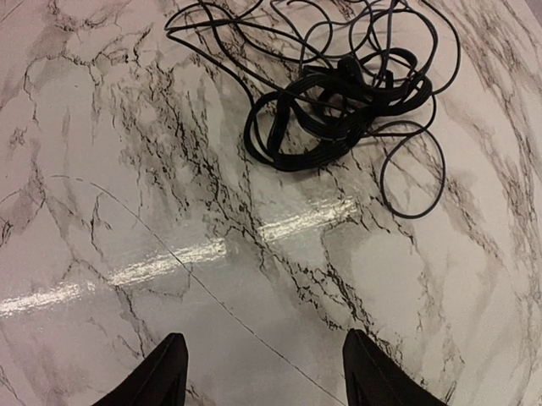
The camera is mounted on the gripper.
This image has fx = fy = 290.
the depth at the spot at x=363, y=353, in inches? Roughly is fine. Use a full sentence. The spot at x=363, y=353 appears at a camera distance of 3 inches.
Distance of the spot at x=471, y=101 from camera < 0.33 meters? yes
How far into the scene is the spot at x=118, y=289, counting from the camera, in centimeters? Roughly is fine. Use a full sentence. The distance between the lens and the spot at x=118, y=289 is 13 centimeters.
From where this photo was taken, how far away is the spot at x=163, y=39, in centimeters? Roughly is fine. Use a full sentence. The z-distance from the camera to the spot at x=163, y=39 is 16 centimeters.
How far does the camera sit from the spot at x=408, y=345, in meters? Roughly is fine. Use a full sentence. Along the camera's viewing axis, the spot at x=408, y=345 is 0.14 meters out.
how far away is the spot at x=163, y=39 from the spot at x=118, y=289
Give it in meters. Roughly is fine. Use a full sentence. The vector from the spot at x=118, y=289 to the spot at x=163, y=39 has a length of 0.15 meters.
